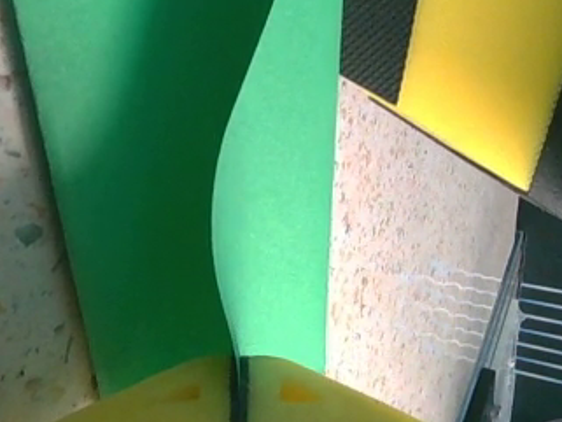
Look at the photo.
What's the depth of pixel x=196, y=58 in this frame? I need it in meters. 0.088 m
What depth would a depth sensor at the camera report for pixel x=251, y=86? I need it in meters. 0.089 m
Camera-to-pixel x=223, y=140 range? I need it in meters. 0.087 m
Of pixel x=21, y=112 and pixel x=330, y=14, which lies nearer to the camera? Pixel x=21, y=112
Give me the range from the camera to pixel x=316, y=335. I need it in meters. 0.113 m
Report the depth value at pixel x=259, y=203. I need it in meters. 0.095 m
